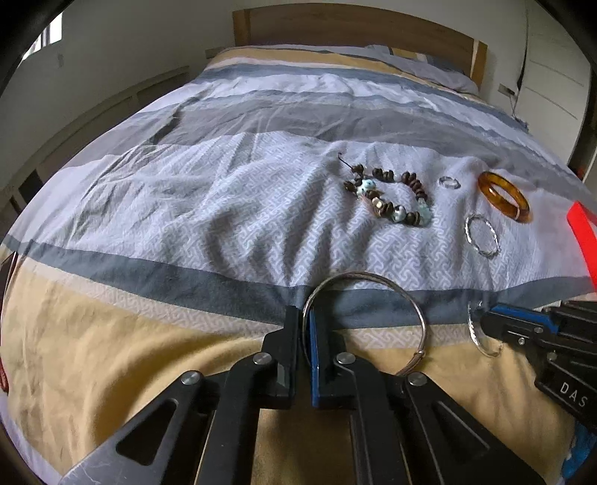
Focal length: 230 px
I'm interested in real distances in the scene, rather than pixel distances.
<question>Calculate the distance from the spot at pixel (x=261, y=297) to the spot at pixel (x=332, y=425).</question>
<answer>~7 cm.</answer>
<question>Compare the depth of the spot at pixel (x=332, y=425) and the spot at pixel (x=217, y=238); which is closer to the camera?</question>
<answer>The spot at pixel (x=332, y=425).</answer>
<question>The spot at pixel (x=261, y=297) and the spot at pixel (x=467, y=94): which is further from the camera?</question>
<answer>The spot at pixel (x=467, y=94).</answer>
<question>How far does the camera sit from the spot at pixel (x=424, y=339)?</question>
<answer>~10 cm.</answer>
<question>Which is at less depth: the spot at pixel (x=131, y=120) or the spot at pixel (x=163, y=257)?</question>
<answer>The spot at pixel (x=163, y=257).</answer>
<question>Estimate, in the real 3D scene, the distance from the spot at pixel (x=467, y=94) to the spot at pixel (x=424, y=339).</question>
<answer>~161 cm.</answer>
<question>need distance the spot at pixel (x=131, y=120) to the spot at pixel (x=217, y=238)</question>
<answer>~57 cm.</answer>
